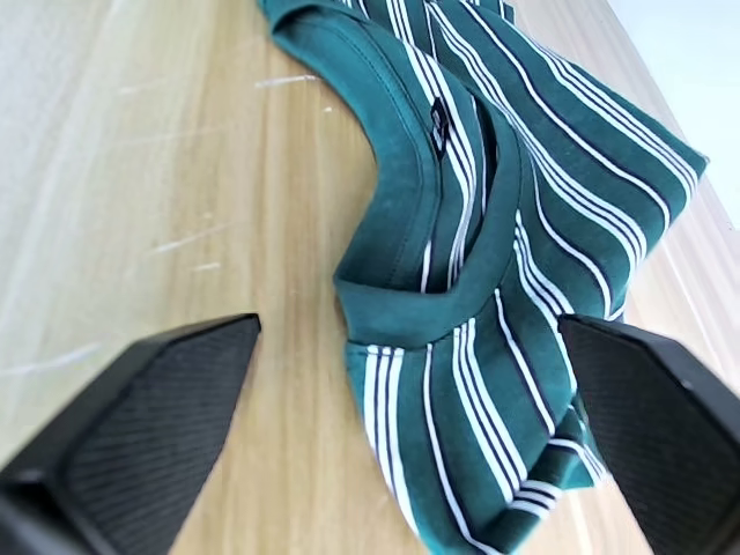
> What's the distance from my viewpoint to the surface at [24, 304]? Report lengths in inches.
3.6 inches
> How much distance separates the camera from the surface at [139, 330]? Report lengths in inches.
4.0 inches
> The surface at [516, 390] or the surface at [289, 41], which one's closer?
the surface at [516, 390]
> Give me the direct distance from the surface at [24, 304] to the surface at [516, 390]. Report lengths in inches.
6.0 inches
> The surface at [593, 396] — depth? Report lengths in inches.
3.2 inches
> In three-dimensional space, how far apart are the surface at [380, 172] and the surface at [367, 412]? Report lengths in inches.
4.0 inches
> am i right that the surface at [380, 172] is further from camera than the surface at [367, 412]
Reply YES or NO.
YES
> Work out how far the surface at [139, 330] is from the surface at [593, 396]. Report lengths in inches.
4.8 inches
